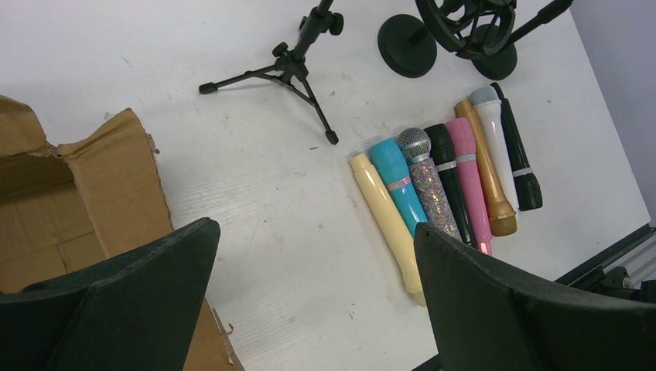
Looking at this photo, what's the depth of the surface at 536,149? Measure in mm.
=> About 641 mm.
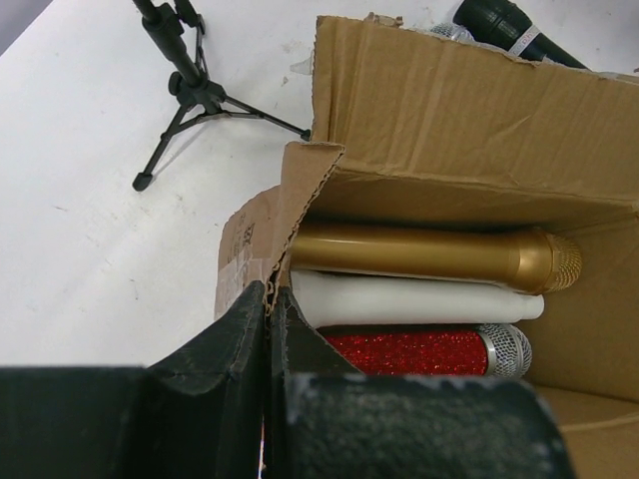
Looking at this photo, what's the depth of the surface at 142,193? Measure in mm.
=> About 434 mm.
